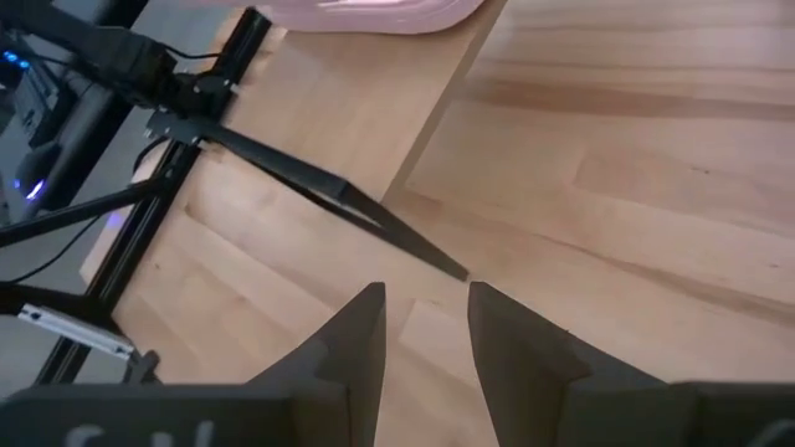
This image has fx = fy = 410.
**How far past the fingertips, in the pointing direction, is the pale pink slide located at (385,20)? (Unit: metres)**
About 0.208 metres along the axis.

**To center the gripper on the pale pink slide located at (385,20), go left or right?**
Should be left.

